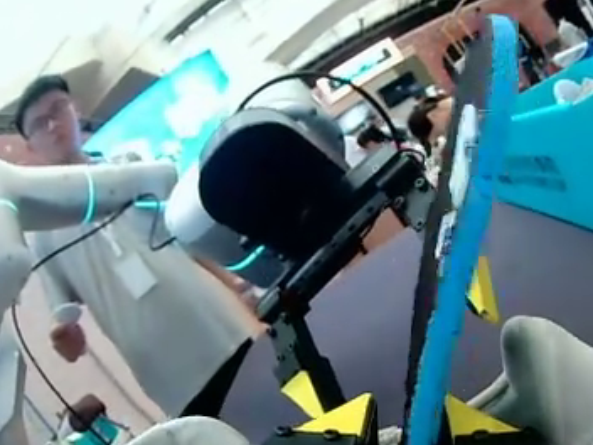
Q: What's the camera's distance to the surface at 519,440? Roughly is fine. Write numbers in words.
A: six centimetres
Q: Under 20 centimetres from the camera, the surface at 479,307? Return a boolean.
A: true
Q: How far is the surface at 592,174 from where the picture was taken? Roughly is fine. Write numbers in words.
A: twenty-three centimetres
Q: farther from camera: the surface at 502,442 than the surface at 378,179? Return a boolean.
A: false
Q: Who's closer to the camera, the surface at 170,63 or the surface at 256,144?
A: the surface at 256,144
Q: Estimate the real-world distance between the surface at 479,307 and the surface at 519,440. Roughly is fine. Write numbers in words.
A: seven centimetres
